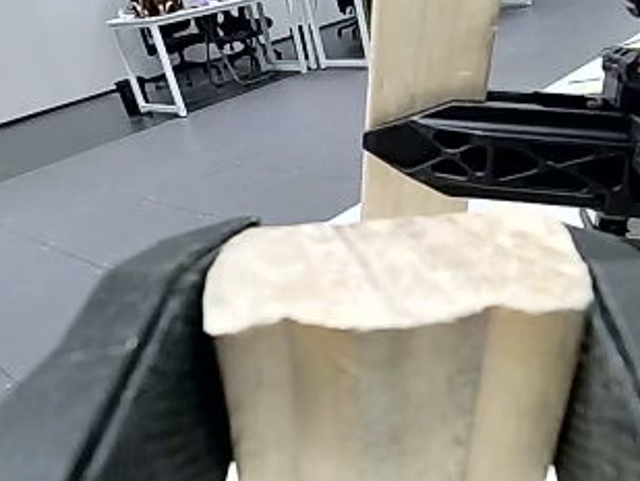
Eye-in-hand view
Estimate the real-world distance between the point at [504, 328] and the leg @ [396, 469].
(a) 1.6 in
(b) 0.9 in
=> b
Estimate the real-world distance between the point at [5, 423] and the point at [92, 328].
=> 0.5 in
Estimate the real-world distance between the point at [471, 283] and the point at [473, 104].
(a) 5.3 in
(b) 10.0 in
=> a
Estimate the real-world distance between the point at [510, 322] and the point at [257, 237].
(a) 1.3 in
(b) 0.7 in
=> a
Is the leg @ [396, 469] at less than 4 in from the camera?
(a) Yes
(b) No
=> a
Depth check: which is nearer the camera, the point at [473, 104] or the point at [92, 328]?
(a) the point at [92, 328]
(b) the point at [473, 104]
=> a
What distance is the point at [471, 283] from the camera at?
(a) 2.5 in
(b) 5.1 in
=> a
I'd like the distance from the camera to the point at [5, 423].
(a) 1.1 in
(b) 0.3 in
(c) 2.2 in
(d) 0.5 in
=> c
